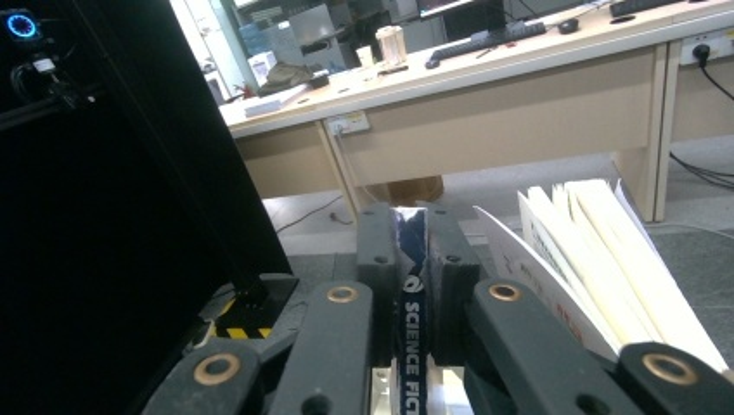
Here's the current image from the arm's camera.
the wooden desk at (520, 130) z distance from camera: 1.4 meters
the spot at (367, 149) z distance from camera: 1.6 meters
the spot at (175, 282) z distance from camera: 1.5 meters
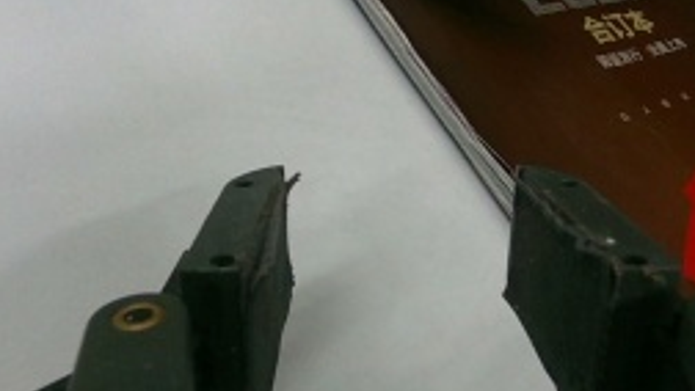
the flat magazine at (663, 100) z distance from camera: 0.2 meters
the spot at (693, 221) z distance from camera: 0.2 meters
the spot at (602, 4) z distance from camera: 0.2 meters
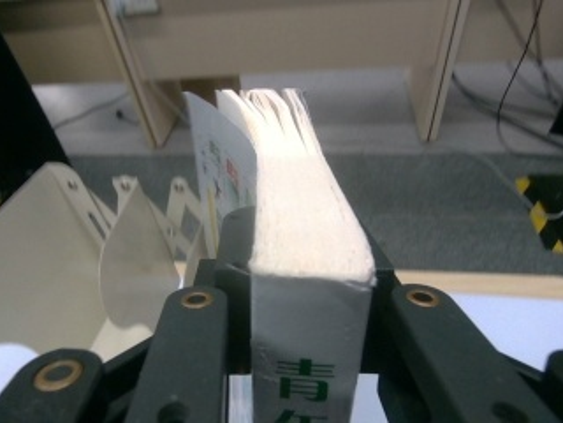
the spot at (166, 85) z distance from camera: 1.7 meters
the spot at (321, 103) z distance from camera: 1.9 meters
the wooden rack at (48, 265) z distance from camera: 0.3 meters
